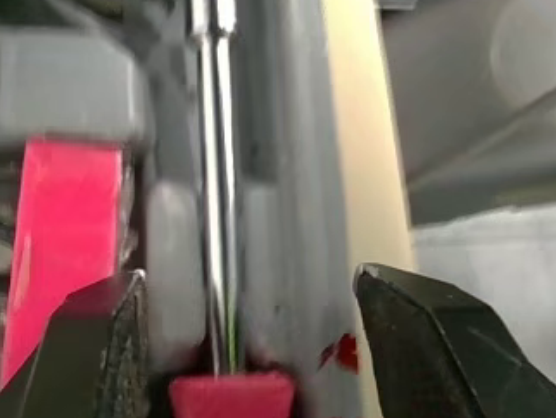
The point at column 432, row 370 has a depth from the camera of eight centimetres.
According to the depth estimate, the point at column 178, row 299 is eleven centimetres from the camera.
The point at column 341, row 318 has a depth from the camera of eleven centimetres.
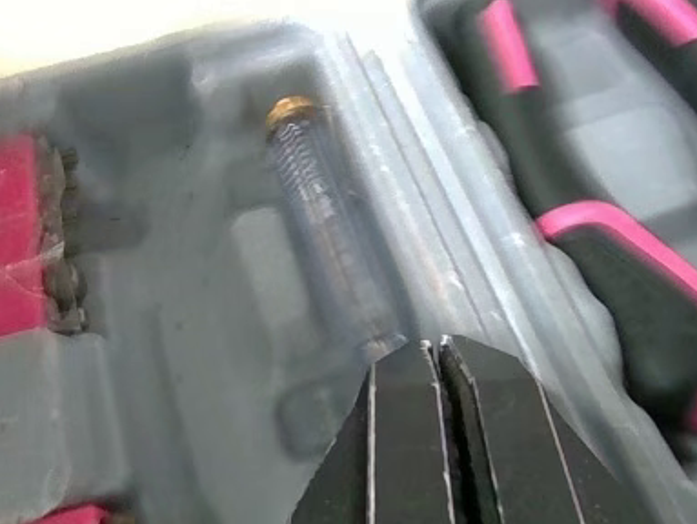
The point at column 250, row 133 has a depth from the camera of fourteen centimetres.
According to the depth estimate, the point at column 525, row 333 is ten centimetres from the camera.
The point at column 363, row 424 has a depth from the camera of seven centimetres.
